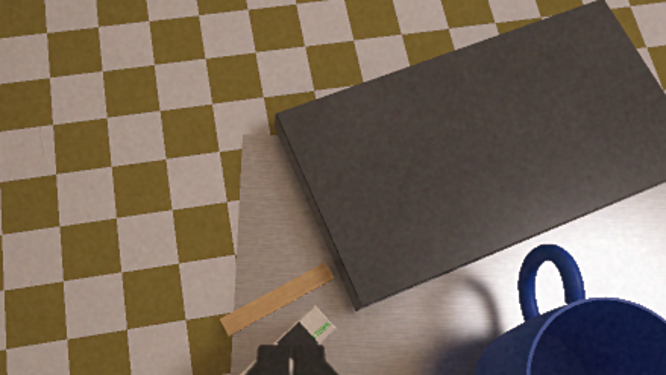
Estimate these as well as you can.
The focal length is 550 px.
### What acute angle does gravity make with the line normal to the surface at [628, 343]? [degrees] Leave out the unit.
85

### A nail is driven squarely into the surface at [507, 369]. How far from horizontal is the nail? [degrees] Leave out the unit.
4

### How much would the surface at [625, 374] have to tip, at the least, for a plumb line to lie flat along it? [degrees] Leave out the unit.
7

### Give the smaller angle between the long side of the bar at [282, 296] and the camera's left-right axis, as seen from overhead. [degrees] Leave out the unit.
31

